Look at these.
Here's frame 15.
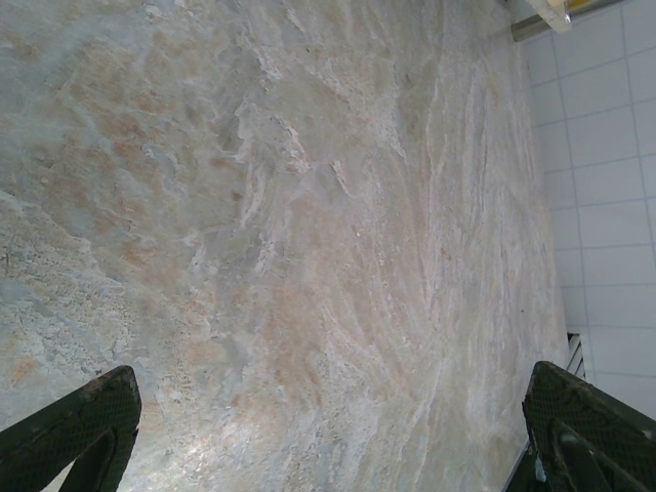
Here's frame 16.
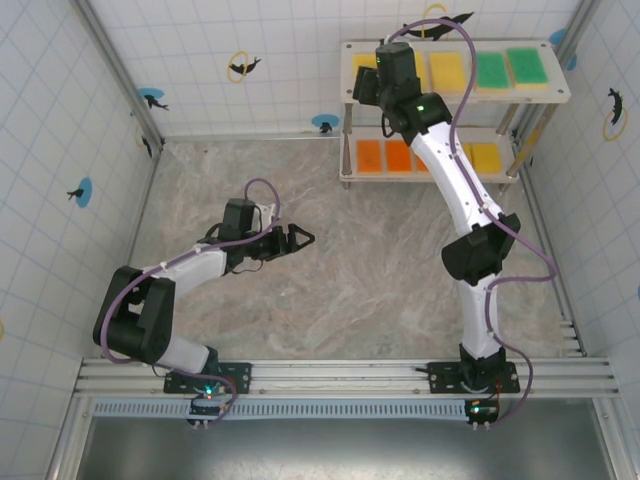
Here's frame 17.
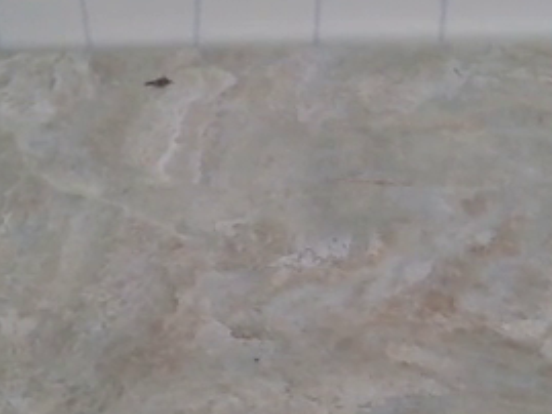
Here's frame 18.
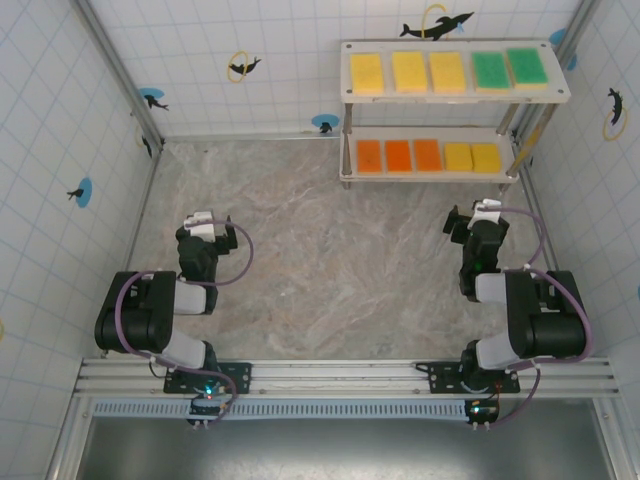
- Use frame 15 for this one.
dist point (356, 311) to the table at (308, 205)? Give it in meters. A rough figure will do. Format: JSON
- {"result_m": 0.07}
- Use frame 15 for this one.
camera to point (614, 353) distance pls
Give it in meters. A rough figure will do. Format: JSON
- {"result_m": 0.67}
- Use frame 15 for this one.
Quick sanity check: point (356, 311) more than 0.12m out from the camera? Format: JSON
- {"result": true}
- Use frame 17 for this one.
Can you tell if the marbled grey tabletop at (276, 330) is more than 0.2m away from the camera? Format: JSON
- {"result": true}
